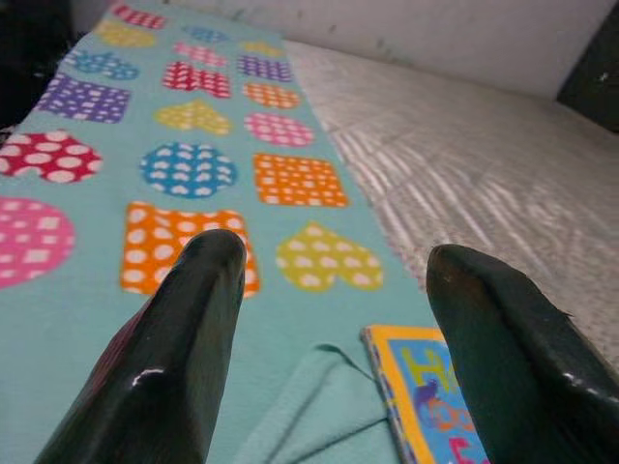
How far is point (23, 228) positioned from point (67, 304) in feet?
0.384

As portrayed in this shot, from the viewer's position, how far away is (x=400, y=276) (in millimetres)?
479

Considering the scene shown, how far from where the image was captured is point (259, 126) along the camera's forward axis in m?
0.719

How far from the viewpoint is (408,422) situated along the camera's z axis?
312mm

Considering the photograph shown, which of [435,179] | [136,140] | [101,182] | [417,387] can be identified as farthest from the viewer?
[435,179]

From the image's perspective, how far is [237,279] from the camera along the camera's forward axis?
0.095 meters

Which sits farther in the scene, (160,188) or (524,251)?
(524,251)

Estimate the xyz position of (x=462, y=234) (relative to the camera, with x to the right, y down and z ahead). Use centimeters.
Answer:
(22.8, 0.4, 60.3)

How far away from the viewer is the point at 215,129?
666 millimetres

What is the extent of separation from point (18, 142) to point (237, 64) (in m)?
0.570

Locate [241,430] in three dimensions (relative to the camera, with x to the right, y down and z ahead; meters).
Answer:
(-0.052, 0.142, 0.279)

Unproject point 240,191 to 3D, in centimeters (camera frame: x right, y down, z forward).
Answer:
(-10.1, -5.4, 53.7)

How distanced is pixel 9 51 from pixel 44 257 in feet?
2.743

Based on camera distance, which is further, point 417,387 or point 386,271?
point 386,271

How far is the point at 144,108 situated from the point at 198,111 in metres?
0.090

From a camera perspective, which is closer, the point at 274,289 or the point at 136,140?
the point at 274,289

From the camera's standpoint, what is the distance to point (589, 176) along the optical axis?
995 millimetres

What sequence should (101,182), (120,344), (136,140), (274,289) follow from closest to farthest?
(120,344)
(274,289)
(101,182)
(136,140)

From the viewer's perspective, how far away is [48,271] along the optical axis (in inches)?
14.05

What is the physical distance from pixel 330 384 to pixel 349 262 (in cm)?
17.6

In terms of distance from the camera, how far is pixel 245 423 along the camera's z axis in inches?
11.18

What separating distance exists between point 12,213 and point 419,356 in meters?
0.434

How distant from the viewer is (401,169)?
73.3 cm
